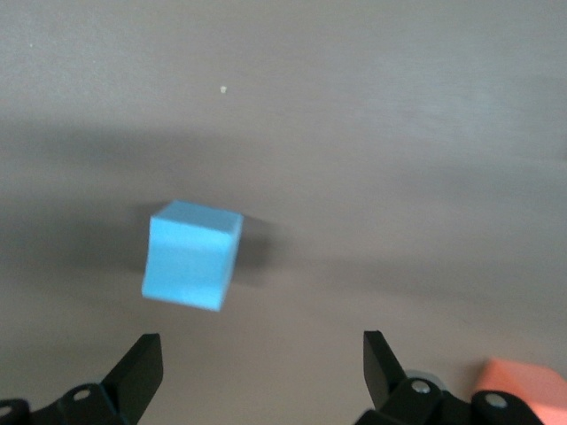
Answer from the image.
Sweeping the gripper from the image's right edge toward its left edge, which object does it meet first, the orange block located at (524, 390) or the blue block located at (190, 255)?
the orange block
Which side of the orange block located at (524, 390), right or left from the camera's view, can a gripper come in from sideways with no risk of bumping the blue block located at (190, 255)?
right
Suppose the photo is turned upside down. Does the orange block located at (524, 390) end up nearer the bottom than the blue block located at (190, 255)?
no
